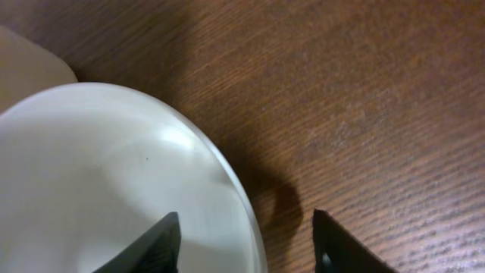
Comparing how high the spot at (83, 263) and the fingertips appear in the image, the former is lower.
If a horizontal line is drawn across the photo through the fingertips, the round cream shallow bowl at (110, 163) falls above it.
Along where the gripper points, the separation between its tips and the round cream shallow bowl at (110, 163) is 0.04 m.
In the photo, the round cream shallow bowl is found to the left of the gripper.
